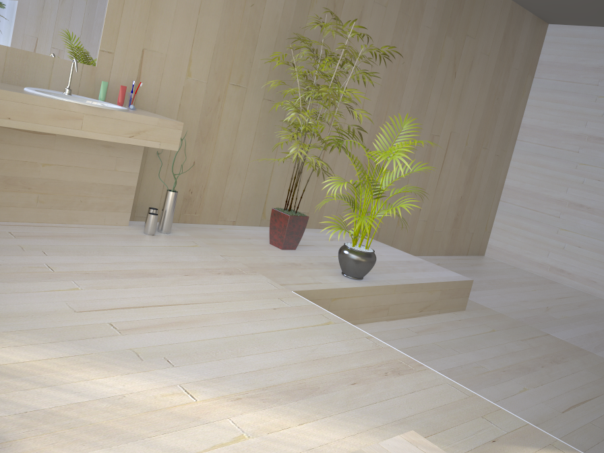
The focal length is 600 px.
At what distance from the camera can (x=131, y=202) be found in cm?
393

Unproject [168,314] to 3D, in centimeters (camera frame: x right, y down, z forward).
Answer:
(-59, 39, 266)

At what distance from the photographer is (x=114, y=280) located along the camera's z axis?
2.91 meters

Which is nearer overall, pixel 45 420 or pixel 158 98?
pixel 45 420

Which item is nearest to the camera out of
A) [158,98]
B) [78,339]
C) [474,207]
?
[78,339]

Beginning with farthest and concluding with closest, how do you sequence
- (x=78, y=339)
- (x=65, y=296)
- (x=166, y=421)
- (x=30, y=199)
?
(x=30, y=199)
(x=65, y=296)
(x=78, y=339)
(x=166, y=421)

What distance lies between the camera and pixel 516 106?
733cm

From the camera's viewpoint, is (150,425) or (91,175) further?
(91,175)

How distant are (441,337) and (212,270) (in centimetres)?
169

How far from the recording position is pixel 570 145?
23.4ft

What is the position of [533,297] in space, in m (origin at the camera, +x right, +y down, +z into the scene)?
(2.31, 0.70, 6.06)

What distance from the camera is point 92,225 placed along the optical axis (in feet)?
12.4

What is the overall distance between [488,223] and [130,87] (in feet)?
17.4

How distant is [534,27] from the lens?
711 cm

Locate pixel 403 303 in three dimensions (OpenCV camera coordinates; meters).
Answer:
(0.71, 0.54, 4.27)

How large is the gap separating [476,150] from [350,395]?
5255 millimetres

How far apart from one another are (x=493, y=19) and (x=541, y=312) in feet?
10.4

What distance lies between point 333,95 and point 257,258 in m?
1.22

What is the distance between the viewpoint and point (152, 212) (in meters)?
4.02

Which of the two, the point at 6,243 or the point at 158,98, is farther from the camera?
the point at 158,98

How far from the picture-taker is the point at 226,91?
4.34 m

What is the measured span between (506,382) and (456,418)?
4.63 feet

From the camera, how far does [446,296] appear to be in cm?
467
